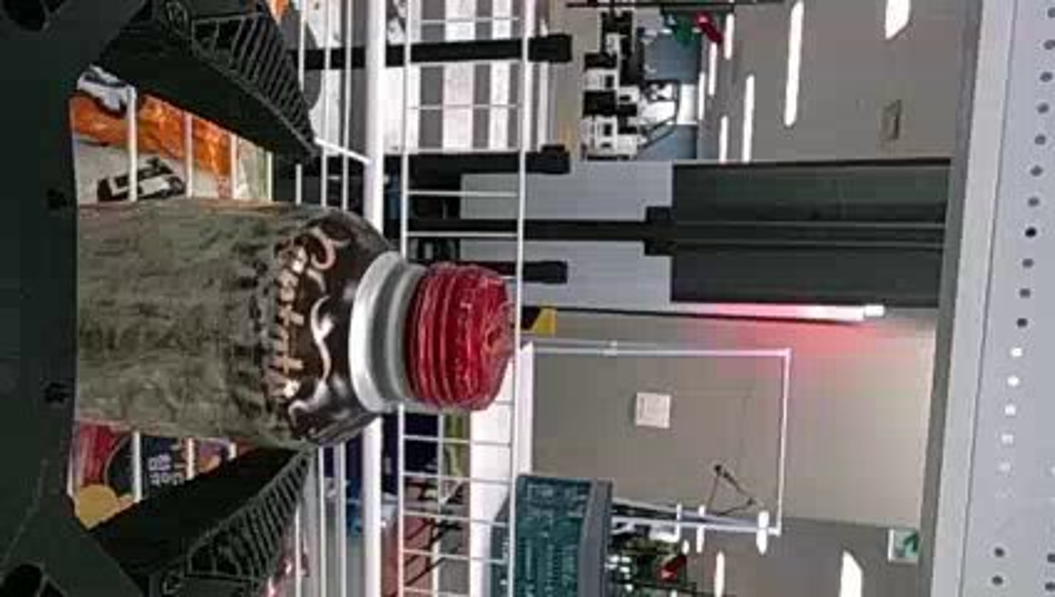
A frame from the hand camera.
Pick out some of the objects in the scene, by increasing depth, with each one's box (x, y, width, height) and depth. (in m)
orange snack bag: [70, 95, 161, 82], 0.325 m
dark green box: [493, 475, 122, 122], 1.167 m

